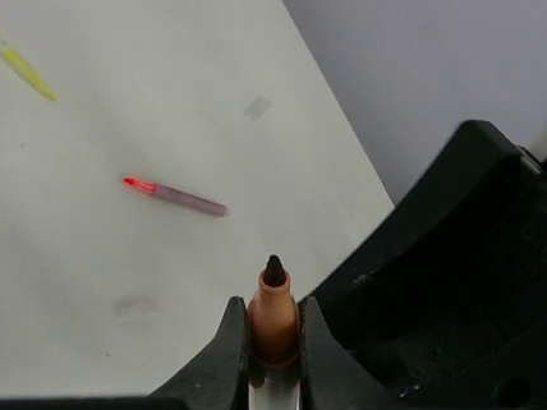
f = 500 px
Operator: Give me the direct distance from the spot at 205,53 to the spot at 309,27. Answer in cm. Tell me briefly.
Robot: ~27.5 cm
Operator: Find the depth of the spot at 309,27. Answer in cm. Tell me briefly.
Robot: I'd say 76.0 cm.
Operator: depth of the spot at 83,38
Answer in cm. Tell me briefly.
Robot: 42.8 cm.
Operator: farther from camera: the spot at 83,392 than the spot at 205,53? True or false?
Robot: False
